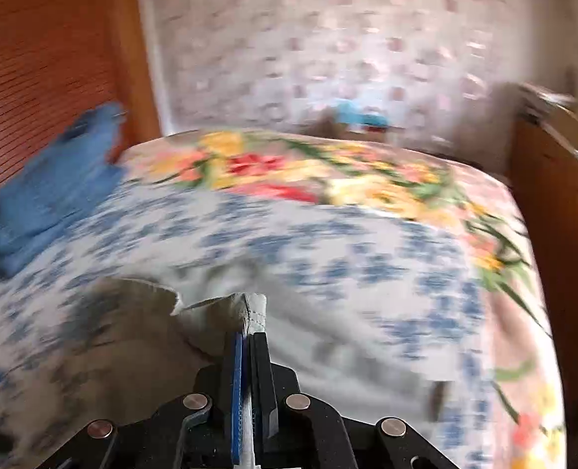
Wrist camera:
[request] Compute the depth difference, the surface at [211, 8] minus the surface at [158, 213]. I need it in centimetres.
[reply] 104.8
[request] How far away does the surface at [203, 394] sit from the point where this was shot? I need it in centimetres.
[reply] 7.5
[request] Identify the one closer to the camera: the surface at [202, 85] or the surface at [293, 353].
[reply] surface at [293, 353]
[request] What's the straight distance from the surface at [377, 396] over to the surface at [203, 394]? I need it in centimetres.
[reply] 14.5
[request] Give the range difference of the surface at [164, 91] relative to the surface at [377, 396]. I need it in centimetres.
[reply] 152.2
